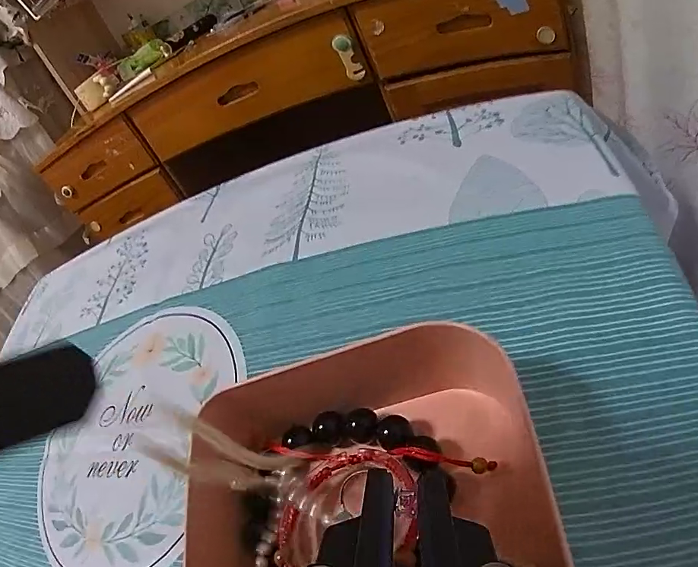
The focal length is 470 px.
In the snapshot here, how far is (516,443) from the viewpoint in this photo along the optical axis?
0.165m

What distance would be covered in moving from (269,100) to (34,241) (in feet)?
2.477

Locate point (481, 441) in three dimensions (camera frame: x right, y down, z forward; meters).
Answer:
(0.053, 0.062, 0.172)

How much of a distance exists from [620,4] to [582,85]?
1.152ft

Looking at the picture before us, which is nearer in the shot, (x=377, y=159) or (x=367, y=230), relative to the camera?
(x=367, y=230)

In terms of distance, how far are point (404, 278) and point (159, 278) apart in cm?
22.6

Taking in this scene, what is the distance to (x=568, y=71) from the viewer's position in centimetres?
69.3

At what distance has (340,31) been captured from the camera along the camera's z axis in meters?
0.720

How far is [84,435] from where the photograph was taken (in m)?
0.286

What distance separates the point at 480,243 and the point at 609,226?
73 millimetres

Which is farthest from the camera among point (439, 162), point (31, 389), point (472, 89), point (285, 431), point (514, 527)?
point (472, 89)

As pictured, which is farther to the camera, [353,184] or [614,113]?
[614,113]

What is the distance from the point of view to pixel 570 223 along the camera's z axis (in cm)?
23.8

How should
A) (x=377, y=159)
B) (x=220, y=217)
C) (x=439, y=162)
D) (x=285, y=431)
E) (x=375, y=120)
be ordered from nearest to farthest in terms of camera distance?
(x=285, y=431) < (x=439, y=162) < (x=377, y=159) < (x=220, y=217) < (x=375, y=120)

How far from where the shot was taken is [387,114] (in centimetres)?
83.2

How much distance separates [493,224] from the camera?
0.853ft

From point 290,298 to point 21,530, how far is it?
0.905 feet

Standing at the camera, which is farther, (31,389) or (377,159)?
(377,159)

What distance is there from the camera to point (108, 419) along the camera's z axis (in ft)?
0.932

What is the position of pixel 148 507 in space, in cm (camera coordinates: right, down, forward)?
(-11.5, 11.7, 22.0)

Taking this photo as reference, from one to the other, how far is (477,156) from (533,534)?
0.829 feet

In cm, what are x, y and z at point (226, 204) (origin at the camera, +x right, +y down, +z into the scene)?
(-11.0, -7.4, 41.1)

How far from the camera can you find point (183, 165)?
0.958 metres
